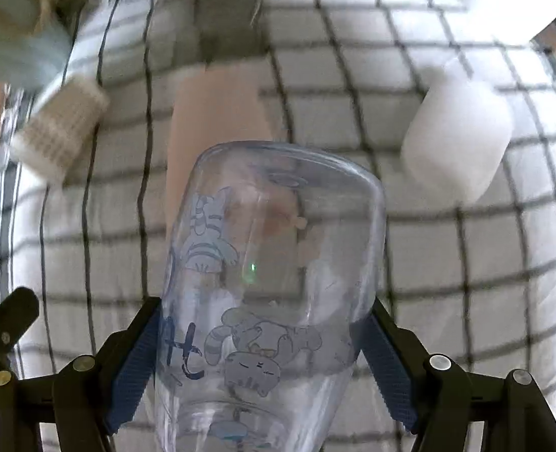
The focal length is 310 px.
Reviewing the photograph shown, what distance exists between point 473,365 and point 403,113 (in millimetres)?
200

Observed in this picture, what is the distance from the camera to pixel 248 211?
0.291 ft

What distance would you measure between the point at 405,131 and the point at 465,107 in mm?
66

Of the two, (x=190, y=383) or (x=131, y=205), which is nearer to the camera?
(x=190, y=383)

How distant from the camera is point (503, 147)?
154mm

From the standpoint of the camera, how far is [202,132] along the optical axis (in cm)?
16.2

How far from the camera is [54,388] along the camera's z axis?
0.057 m

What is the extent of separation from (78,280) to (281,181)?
22.9cm

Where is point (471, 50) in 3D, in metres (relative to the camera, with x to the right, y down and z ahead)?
(0.191, -0.167, 0.222)

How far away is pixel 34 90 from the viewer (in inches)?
10.88

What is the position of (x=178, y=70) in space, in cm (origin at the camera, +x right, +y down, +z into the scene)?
(-9.1, -14.4, 25.2)

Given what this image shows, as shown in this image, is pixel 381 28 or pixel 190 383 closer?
pixel 190 383

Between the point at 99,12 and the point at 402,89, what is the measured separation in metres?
0.386

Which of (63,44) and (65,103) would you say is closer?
(65,103)

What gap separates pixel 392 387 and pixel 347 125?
191 mm

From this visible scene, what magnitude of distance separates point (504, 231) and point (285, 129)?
18.9 centimetres

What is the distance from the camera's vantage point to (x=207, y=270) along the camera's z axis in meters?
0.088

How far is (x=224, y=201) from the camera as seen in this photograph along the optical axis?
9.0cm

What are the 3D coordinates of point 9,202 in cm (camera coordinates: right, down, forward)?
(-30.4, -2.5, 25.4)

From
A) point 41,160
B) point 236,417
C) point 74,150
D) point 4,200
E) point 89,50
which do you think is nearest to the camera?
point 236,417

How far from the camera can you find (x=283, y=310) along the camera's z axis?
8.5 centimetres

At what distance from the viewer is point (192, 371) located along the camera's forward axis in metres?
0.085

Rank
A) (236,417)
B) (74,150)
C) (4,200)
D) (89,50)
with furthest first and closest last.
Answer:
(89,50), (4,200), (74,150), (236,417)
